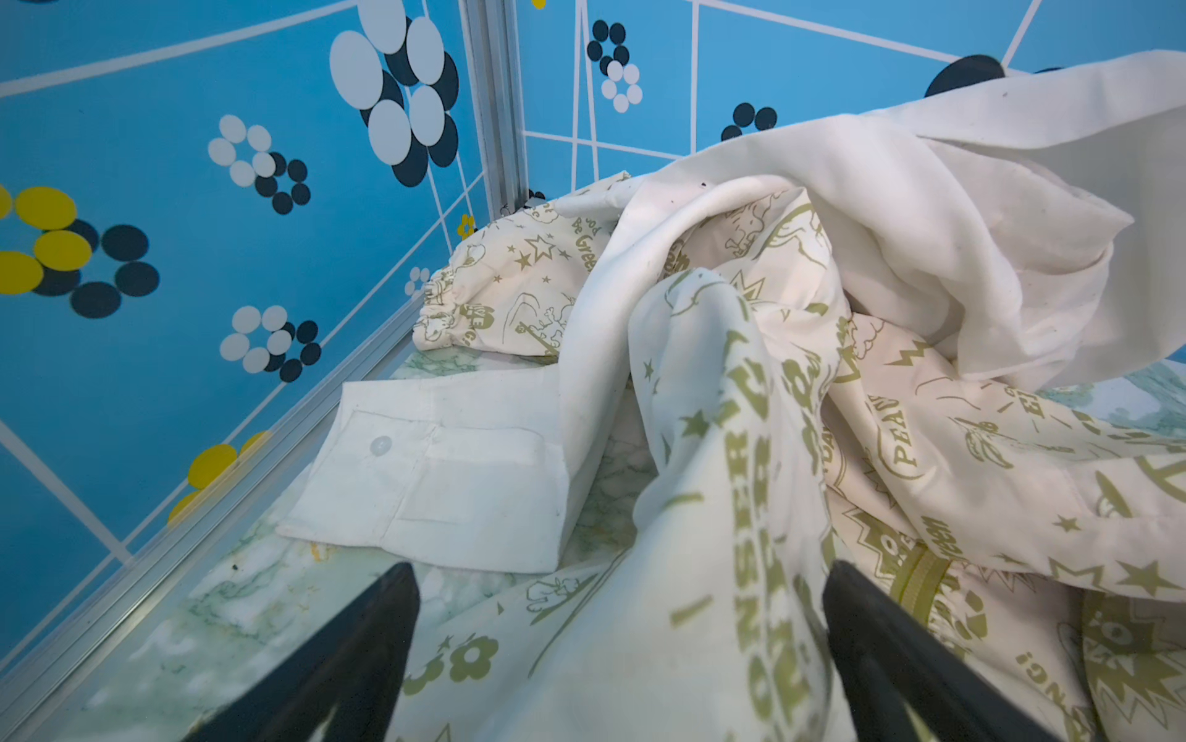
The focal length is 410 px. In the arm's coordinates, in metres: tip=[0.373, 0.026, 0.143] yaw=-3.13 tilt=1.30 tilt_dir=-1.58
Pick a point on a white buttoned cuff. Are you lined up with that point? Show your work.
White buttoned cuff: at (436, 475)
Going straight down, the gripper lands at: (582, 706)
Offset right in the image ≈ -0.090 m
Offset up in the image ≈ 0.101 m
Image right, in the arm's axes = (cos(yaw), sin(yaw)) = (cos(-3.13), sin(-3.13)) = (-1.000, -0.012)
Image up, in the arm's axes = (-sin(yaw), cos(yaw)) = (0.012, -1.000)
Move = offset right * image right + offset up * image up = -0.090 * (-1.000, -0.012) + 0.101 * (0.012, -1.000) = (0.091, -0.100) m
New position = tip + move = (0.373, 0.026) + (0.091, -0.100) = (0.464, -0.074) m
Length of the move = sqrt(0.091^2 + (-0.100)^2) = 0.135 m
Lined up (within 0.02 m)? 0.135 >= 0.02, so no
